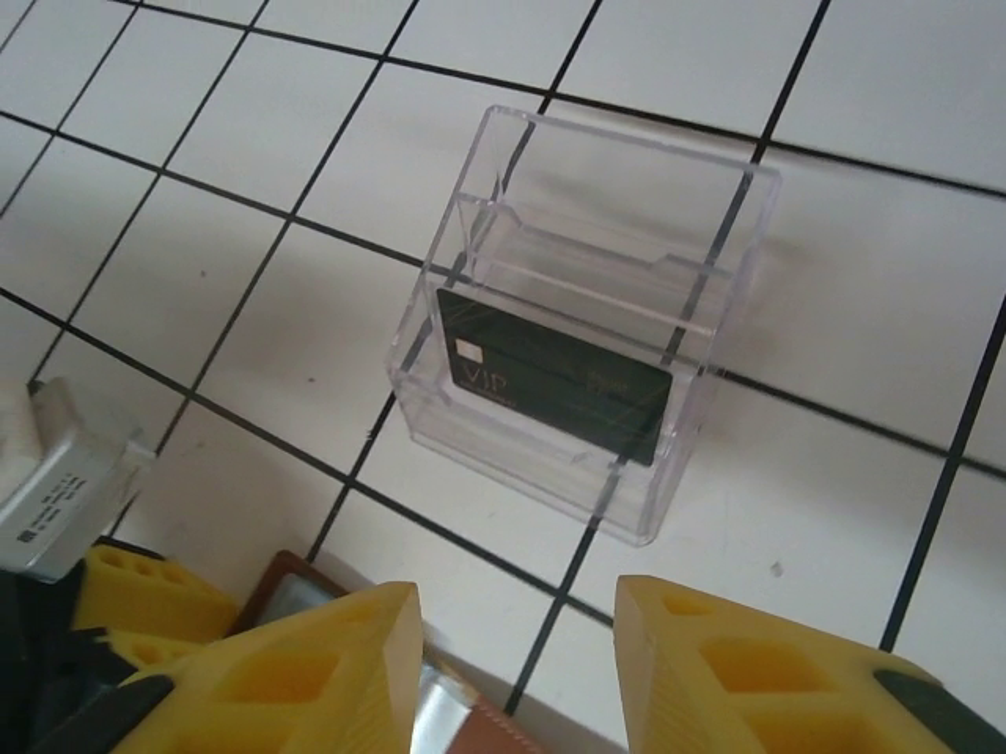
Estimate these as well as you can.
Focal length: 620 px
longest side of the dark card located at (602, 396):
8.1 centimeters
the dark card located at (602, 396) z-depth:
20.5 centimeters
